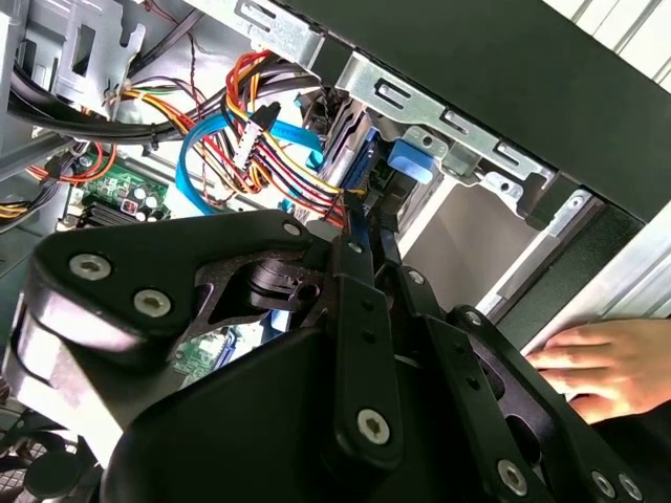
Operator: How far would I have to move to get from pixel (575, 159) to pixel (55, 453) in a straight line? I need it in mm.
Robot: 418 millimeters.
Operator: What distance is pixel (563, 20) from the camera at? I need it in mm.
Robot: 120 millimeters.
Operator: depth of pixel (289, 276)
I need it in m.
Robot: 0.11 meters.
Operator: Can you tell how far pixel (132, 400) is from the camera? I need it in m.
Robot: 0.07 meters.
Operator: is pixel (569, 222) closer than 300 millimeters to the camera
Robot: Yes.
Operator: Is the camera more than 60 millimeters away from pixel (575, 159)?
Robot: Yes.
